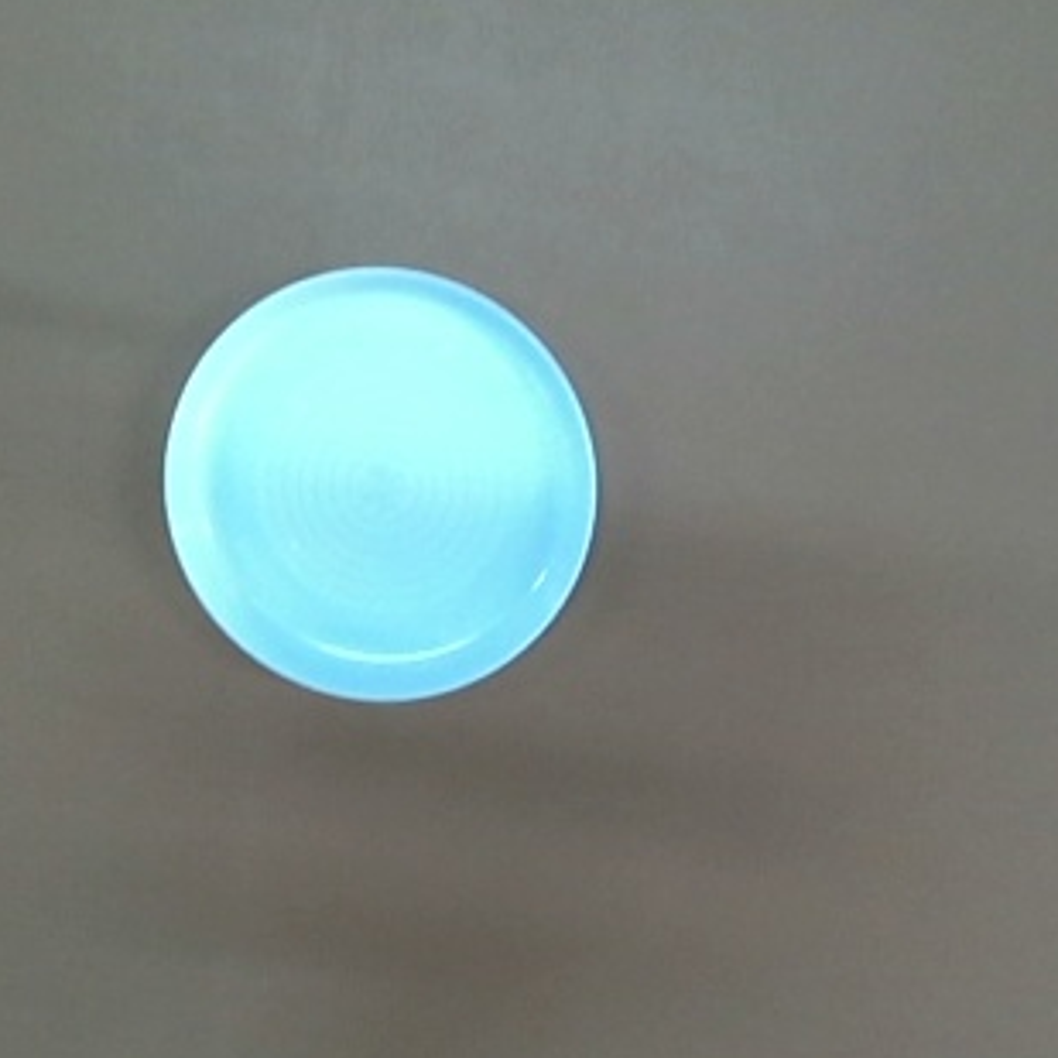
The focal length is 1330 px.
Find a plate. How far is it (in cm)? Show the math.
Position in the image: (378, 477)
Edge pixels: (380, 268), (380, 700)
Apparent span = 700 − 268 = 432 px
True span ≈ 18.6 cm
Depth = focal length × true span / apparent span = 1330 × 18.6 / 432 = 57.3 cm
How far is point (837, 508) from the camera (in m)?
0.582
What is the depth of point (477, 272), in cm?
55.6
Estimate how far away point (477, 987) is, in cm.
66.0
